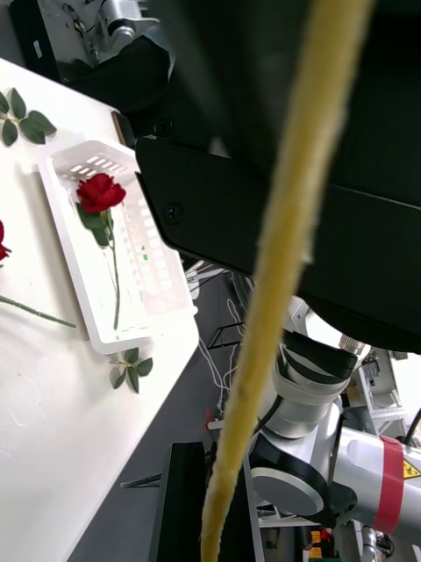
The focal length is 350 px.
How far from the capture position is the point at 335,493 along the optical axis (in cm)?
34.2

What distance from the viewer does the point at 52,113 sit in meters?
0.673

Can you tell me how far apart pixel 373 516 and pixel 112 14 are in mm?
2151

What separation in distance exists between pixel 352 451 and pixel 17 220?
545 mm

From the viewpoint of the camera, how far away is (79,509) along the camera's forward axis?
49.1cm

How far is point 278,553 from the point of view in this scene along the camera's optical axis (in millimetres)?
3314

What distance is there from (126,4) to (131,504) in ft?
8.205

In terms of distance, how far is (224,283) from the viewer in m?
4.249

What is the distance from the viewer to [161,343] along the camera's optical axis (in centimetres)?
86.2

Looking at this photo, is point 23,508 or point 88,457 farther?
point 88,457

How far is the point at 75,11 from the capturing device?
2.444 m

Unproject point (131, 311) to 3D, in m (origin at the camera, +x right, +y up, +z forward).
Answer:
(-0.167, -0.065, 0.741)

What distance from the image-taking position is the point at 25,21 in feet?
5.876

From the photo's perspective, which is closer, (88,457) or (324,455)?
(324,455)

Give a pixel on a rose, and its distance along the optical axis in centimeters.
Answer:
(101, 190), 63.5 centimeters

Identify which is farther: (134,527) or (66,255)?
(134,527)

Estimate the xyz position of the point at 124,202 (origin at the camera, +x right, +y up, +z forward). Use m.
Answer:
(-0.199, 0.186, 0.811)

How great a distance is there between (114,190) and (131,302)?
0.240m
